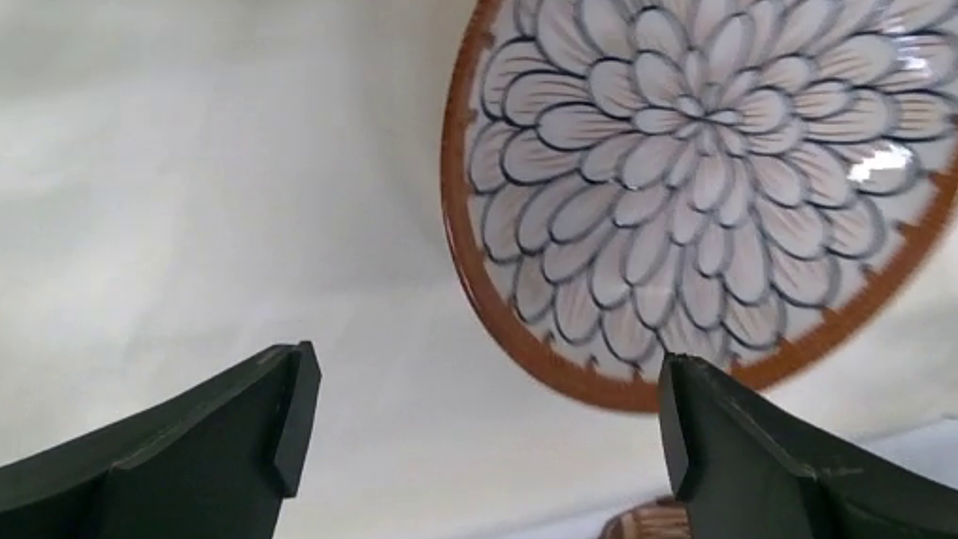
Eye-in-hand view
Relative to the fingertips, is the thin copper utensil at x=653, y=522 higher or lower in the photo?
lower
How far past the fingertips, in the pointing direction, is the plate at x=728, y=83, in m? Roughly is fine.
roughly 0.13 m
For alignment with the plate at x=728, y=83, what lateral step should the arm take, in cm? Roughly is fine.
right: 8 cm
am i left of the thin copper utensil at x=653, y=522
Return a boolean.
true
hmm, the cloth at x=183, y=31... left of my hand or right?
left
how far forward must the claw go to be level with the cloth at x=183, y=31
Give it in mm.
roughly 90 mm
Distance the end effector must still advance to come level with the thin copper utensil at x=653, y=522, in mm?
roughly 56 mm
